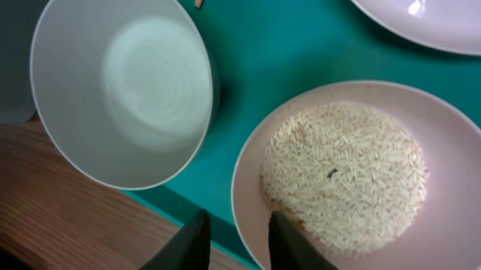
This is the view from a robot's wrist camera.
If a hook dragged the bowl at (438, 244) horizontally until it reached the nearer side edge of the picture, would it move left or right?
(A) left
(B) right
B
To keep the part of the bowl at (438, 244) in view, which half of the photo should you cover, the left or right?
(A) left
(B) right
A
